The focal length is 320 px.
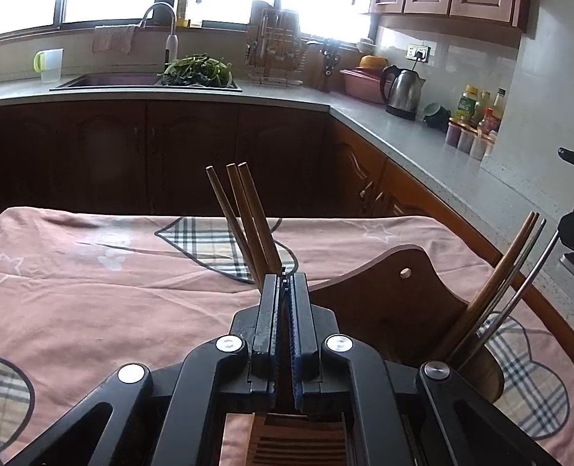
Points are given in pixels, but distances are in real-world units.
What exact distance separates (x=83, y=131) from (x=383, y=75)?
1298mm

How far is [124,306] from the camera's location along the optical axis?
30.6cm

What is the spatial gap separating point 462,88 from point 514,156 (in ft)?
1.880

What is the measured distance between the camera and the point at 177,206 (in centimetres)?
129.1

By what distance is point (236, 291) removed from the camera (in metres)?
0.363

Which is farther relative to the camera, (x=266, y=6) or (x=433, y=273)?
(x=266, y=6)

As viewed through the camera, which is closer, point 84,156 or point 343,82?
point 84,156

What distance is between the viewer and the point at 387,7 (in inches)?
44.33

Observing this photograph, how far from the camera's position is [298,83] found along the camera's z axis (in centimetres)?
146.6

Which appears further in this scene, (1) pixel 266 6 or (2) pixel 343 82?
(2) pixel 343 82

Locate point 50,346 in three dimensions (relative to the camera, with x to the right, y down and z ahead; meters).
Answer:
(-0.231, 0.119, 0.234)

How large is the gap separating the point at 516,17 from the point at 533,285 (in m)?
0.734

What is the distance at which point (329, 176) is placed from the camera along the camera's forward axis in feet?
3.968

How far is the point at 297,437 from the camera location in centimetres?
14.6

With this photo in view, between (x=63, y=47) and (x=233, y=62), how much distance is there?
96.8cm

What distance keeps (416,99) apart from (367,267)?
53.58 inches

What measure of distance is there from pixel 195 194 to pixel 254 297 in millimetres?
1007

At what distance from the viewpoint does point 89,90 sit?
928 millimetres

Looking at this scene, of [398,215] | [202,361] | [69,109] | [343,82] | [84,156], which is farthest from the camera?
[343,82]

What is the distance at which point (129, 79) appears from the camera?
1191 millimetres

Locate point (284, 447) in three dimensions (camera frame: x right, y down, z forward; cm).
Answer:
(-0.1, 12.9, 15.9)

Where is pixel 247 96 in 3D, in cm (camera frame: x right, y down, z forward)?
(-14.8, -50.7, 109.9)

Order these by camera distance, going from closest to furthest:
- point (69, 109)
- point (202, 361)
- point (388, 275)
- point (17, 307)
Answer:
point (202, 361)
point (388, 275)
point (17, 307)
point (69, 109)
